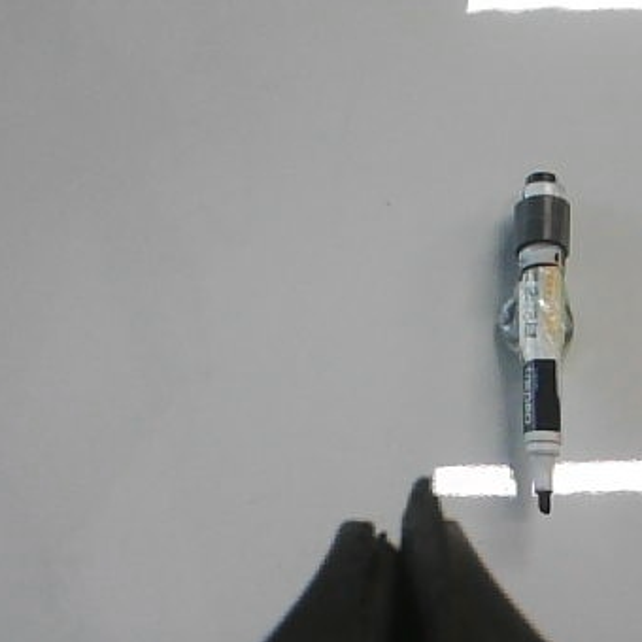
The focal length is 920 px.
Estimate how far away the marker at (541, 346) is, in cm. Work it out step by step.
Real size ≈ 13.7 cm
Edge pixels: (541, 172), (541, 512)
Size in pixels = 512 - 172 = 340 px
Distance from the camera = focal length * real size / size in pixels = 920 * 13.7 / 340 = 37.1 cm
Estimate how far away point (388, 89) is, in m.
0.40
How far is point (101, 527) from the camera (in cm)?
36.8
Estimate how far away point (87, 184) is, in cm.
39.3
